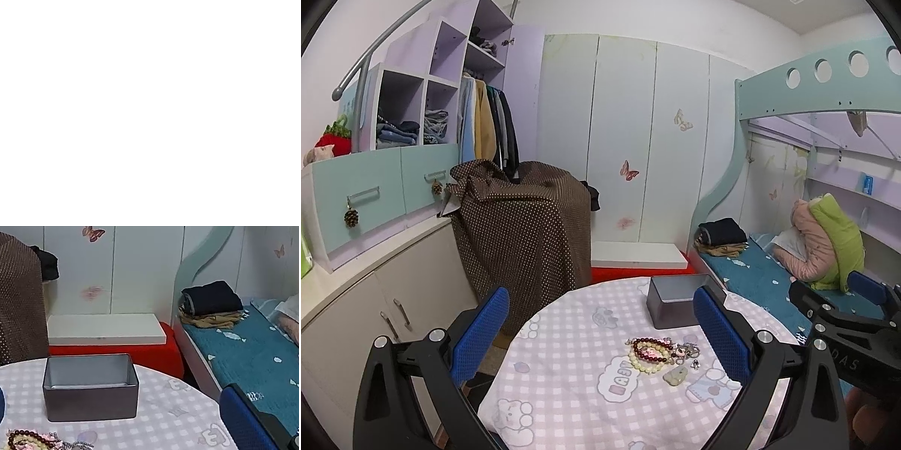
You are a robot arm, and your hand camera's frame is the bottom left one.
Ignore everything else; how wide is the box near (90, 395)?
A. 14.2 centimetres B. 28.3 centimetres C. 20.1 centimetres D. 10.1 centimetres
A
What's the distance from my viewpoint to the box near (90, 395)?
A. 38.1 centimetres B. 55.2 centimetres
A
